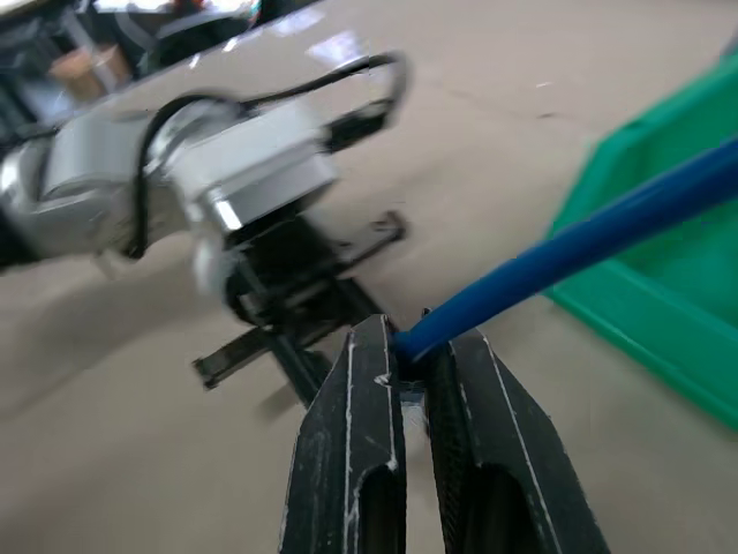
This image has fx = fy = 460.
lens-to-pixel (705, 420) distance = 16 cm.
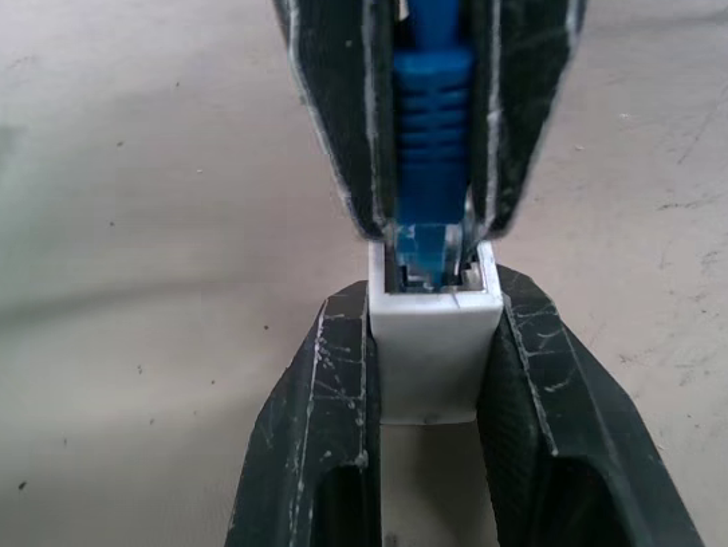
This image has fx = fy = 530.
lens-to-smooth white coupler near (432, 357) distance = 8 cm.
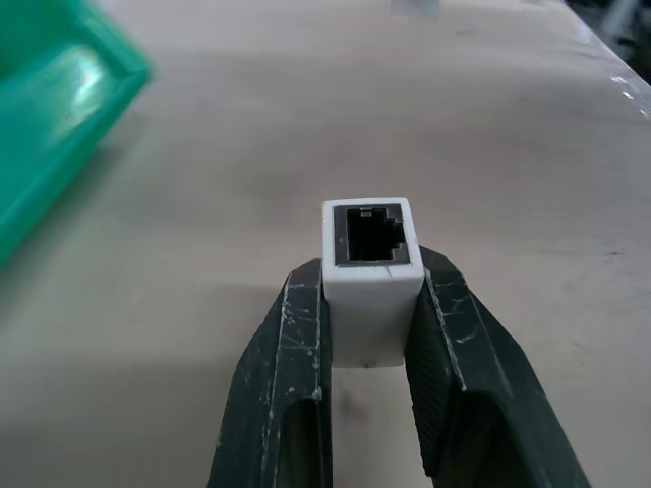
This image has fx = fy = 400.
lens-to-pixel (442, 379) distance = 6 cm.
